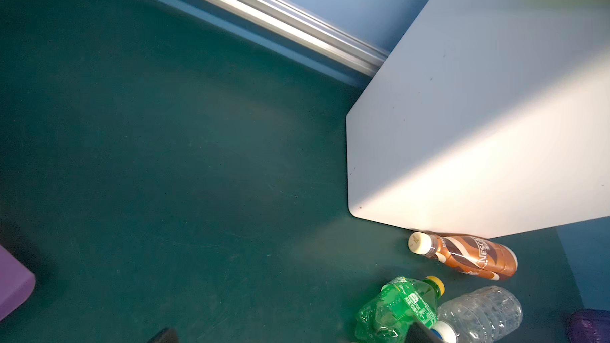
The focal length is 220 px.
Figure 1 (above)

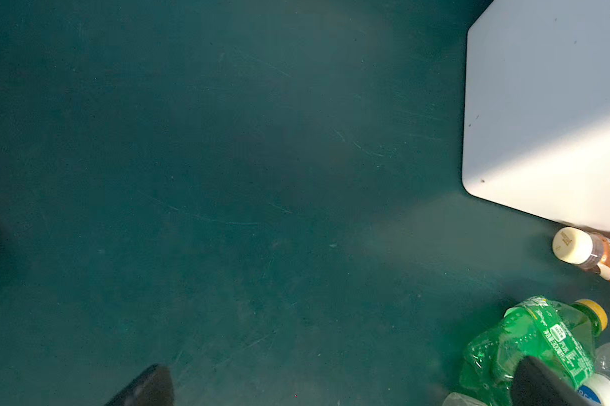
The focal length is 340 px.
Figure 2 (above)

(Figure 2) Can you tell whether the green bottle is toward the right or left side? right
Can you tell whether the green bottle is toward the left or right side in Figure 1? right
